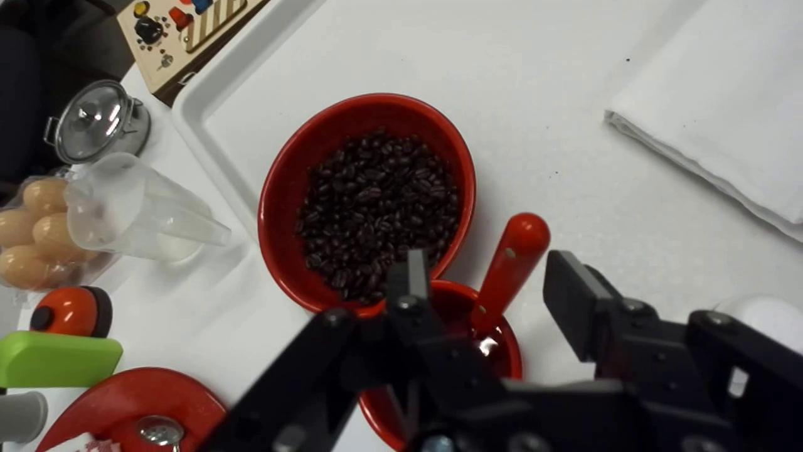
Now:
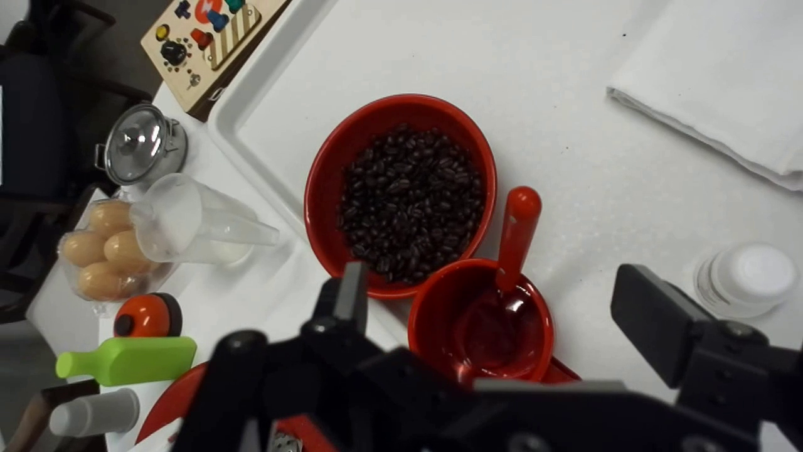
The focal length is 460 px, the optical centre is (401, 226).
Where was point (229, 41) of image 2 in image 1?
[210, 24]
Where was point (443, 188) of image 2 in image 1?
[416, 201]
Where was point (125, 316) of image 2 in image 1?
[45, 308]
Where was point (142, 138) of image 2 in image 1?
[98, 115]
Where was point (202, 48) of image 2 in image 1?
[179, 28]
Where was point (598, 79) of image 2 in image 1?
[597, 101]
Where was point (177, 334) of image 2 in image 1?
[102, 335]
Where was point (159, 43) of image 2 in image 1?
[136, 19]
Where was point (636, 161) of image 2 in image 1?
[631, 193]
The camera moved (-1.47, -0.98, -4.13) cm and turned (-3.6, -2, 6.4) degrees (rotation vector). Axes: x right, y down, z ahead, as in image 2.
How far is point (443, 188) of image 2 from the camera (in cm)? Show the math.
Match in image 1: (416, 201)
Lens distortion: small
Corrected for the turn = (416, 201) rotated by (3.6, 2, -6.4) degrees = (428, 169)
Shift in y = 169 - 188 = -19 px
Pixels from centre = 169 - 226 = -57 px
Depth = (focal length × move down - pixels from centre × move ahead) / shift = (460 × (-0.98) - (-57) × (-4.13)) / (-19) = (-450.8 - 235.41) / (-19) = -686.21 / (-19) = 36.1 cm
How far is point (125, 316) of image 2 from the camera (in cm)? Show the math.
Match in image 1: (45, 308)
Lens distortion: small
Corrected for the turn = (45, 308) rotated by (3.6, 2, -6.4) degrees = (83, 314)
Shift in x = 83 - 125 = -42 px
Pixels from centre = 83 - 401 = -318 px
Depth = (focal length × move right - pixels from centre × move ahead) / shift = (460 × (-1.47) - (-318) × (-4.13)) / (-42) = (-676.2 - 1313.34) / (-42) = -1989.54 / (-42) = 47.4 cm
